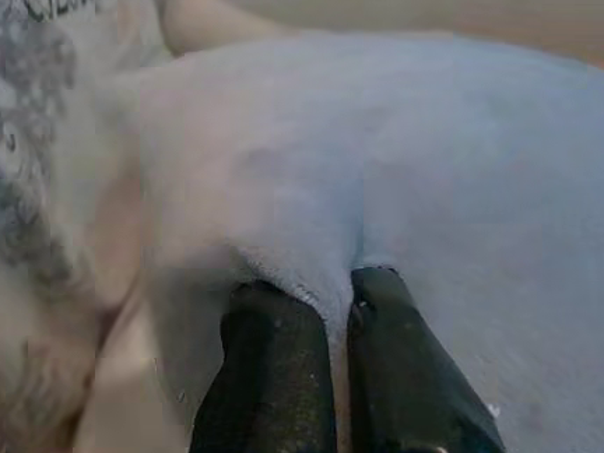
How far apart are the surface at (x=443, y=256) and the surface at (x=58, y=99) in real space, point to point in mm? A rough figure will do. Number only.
484
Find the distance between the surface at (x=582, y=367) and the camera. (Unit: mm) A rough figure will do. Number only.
99
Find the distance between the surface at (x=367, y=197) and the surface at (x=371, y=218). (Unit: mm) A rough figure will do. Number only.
6
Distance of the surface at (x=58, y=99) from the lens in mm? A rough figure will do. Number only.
512
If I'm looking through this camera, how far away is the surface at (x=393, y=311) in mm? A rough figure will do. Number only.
77
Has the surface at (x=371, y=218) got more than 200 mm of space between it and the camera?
No
